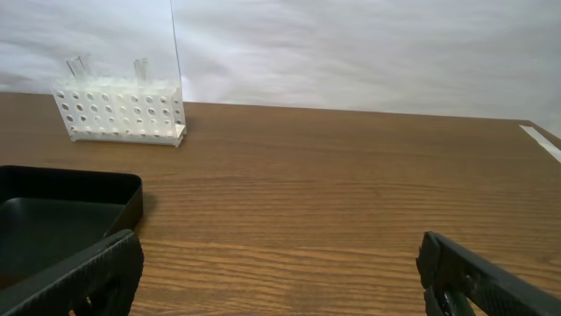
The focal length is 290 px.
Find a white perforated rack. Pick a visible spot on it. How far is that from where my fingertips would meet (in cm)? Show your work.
Where the fingertips would meet: pixel (280, 249), depth ~ 9.9 cm
White perforated rack: pixel (116, 110), depth ~ 44.7 cm
Ahead = object depth - fingertip depth = 44.7 - 9.9 = 34.8 cm
Right of the fingertips ~ -25.6 cm
Down from the fingertips ~ -11.0 cm
Straight-line distance = sqrt(ahead**2 + right**2 + down**2) = sqrt(34.8**2 + (-25.6)**2 + (-11.0)**2) = 44.6 cm
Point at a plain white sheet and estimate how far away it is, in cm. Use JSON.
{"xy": [441, 57], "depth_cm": 57.0}
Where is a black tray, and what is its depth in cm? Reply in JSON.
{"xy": [67, 207], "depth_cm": 34.1}
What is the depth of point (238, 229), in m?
0.329
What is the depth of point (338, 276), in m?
0.283
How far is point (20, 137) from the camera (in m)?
0.470
